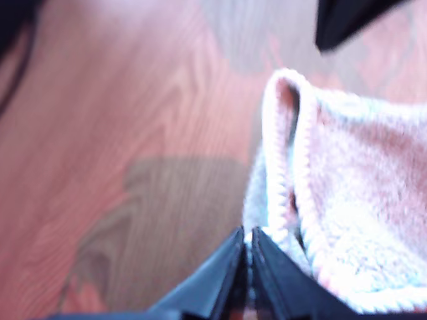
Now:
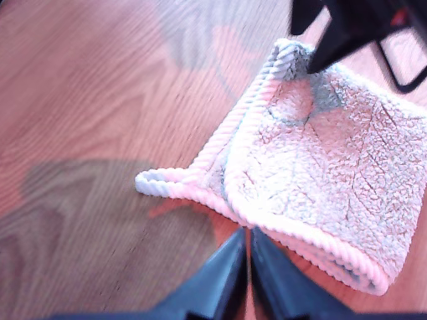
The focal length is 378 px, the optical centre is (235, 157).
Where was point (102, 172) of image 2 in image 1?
[138, 211]
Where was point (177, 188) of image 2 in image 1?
moved
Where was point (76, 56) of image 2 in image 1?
[99, 101]
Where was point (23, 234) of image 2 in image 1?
[78, 281]
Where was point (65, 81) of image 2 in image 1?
[93, 128]
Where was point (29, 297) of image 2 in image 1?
out of view
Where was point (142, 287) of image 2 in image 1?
hidden
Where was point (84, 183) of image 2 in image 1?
[124, 224]
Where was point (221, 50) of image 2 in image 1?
[234, 63]
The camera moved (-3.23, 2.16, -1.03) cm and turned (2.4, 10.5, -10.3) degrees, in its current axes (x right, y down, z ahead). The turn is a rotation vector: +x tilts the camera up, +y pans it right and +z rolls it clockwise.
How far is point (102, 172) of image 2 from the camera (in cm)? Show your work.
Match in image 1: (138, 211)
Lens distortion: small
With the camera's turn undone = (138, 211) rotated by (-2.4, -10.5, 10.3) degrees = (49, 205)
Disparity in x = 49 - 102 = -53 px
Pixels from centre = 49 - 235 = -186 px
Depth = (focal length · move right - pixels from centre · move ahead) / disparity = (378 · (-3.23) - (-186) · (-1.03)) / (-53) = (-1220.94 - 191.58) / (-53) = -1412.52 / (-53) = 26.7 cm
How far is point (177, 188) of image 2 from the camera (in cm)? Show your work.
Match in image 1: it moved, so can't triangulate
Depth by eye ≈ 25.2 cm
